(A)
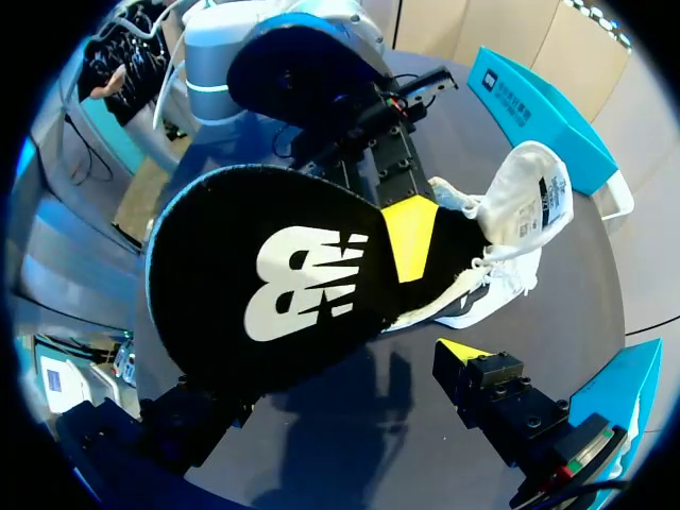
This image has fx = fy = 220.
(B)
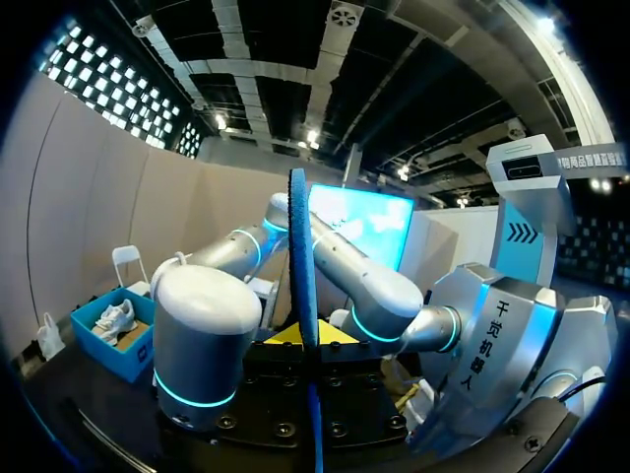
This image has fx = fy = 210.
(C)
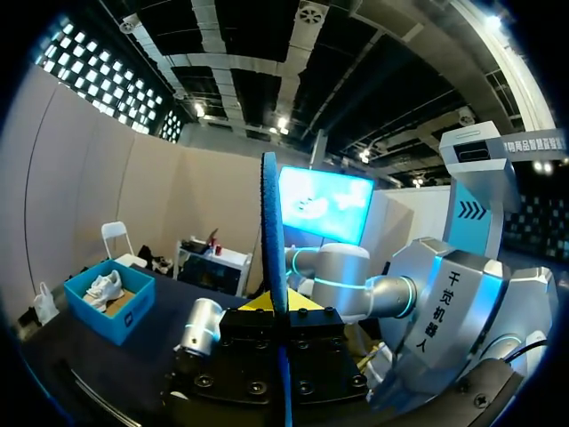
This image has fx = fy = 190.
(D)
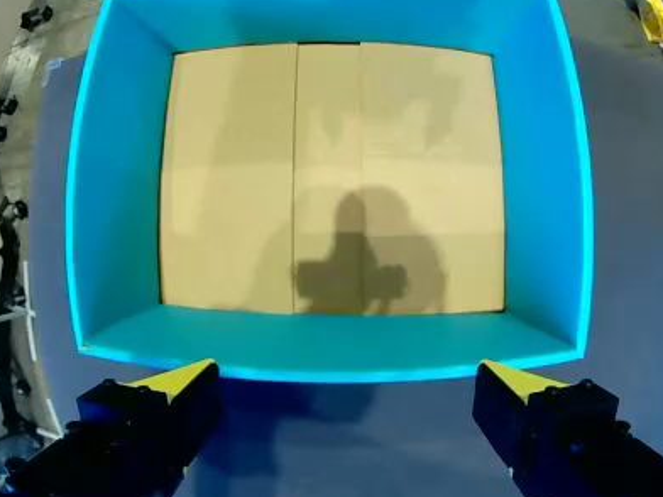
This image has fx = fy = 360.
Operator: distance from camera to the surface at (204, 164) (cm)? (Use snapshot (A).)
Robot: 27.6
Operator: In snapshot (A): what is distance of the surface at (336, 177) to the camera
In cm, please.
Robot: 13.1
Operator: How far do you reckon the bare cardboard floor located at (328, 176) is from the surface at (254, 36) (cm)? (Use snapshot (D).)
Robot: 16.9
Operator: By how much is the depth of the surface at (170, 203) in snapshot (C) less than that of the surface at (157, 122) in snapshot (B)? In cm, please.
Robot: 214.5
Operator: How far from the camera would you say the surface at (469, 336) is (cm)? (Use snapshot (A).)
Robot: 20.9
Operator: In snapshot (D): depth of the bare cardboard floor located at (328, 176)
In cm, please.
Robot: 33.6
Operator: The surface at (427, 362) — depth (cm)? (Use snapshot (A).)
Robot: 20.0
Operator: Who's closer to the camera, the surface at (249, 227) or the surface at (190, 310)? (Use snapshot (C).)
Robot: surface at (190, 310)
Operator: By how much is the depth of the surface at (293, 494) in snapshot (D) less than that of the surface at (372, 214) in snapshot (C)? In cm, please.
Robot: 200.6
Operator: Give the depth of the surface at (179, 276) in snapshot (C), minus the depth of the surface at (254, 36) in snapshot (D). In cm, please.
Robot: 150.1
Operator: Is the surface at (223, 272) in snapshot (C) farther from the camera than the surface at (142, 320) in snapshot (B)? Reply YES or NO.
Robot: YES
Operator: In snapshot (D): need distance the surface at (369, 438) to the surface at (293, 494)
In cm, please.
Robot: 12.8
